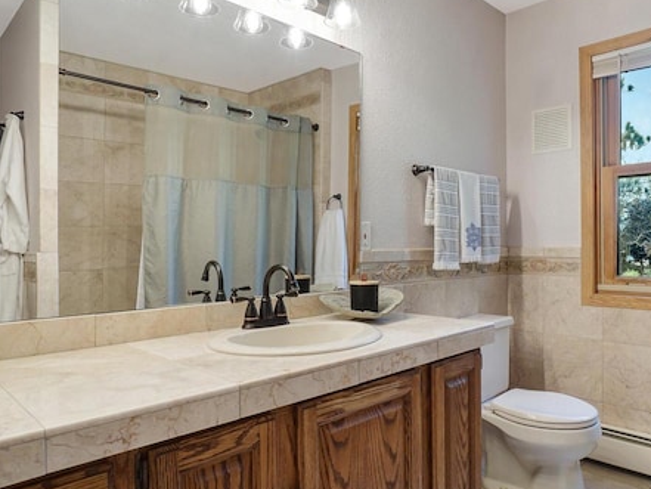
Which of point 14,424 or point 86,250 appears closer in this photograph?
point 14,424

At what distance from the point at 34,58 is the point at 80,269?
1.76 ft

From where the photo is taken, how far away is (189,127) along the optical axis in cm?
156

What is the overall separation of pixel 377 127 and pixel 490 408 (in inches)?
52.0

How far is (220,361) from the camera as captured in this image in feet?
3.65

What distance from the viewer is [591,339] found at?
242 centimetres

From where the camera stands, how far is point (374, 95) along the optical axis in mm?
2083

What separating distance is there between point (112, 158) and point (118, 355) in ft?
1.81

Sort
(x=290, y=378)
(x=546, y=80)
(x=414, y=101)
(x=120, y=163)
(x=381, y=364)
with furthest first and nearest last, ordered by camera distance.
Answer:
1. (x=546, y=80)
2. (x=414, y=101)
3. (x=120, y=163)
4. (x=381, y=364)
5. (x=290, y=378)

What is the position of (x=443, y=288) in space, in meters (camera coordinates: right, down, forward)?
(0.58, 0.22, 2.32)

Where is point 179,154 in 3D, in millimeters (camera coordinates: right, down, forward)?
(-439, -271, 1540)

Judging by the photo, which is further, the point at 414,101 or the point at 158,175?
the point at 414,101

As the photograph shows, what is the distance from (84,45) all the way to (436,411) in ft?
4.54

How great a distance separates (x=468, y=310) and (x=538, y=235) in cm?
63

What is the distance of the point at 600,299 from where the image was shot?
2394mm

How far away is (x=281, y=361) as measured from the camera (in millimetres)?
1097

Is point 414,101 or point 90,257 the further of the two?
point 414,101

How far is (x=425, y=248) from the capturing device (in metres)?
2.26

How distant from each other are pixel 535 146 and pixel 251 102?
172 cm

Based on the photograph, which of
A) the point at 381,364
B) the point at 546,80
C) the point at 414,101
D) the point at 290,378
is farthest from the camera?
the point at 546,80

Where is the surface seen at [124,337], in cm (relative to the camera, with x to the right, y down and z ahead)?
(-54, 26, 136)

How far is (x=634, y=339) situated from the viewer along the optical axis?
2277 mm

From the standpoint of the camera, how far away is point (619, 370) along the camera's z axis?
7.61 ft
